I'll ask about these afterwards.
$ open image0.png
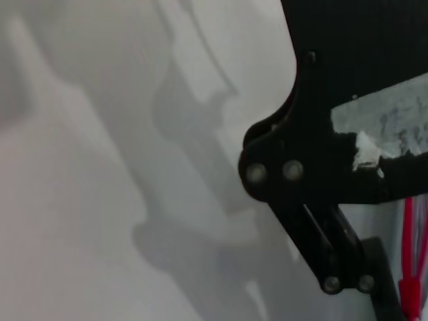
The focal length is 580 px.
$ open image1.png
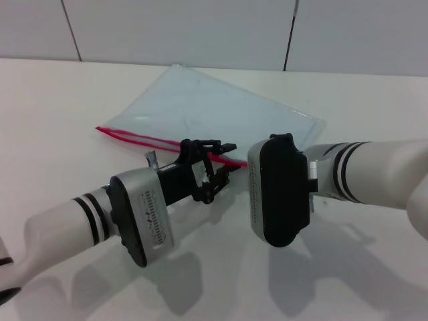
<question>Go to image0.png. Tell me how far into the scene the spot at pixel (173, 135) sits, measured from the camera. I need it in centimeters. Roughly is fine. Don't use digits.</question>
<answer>twenty-three centimetres</answer>
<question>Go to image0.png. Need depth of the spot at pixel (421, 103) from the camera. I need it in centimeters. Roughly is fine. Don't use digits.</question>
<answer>seventeen centimetres</answer>
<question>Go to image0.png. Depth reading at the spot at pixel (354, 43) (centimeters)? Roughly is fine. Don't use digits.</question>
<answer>sixteen centimetres</answer>
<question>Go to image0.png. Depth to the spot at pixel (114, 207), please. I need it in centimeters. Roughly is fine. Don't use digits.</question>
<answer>twenty-one centimetres</answer>
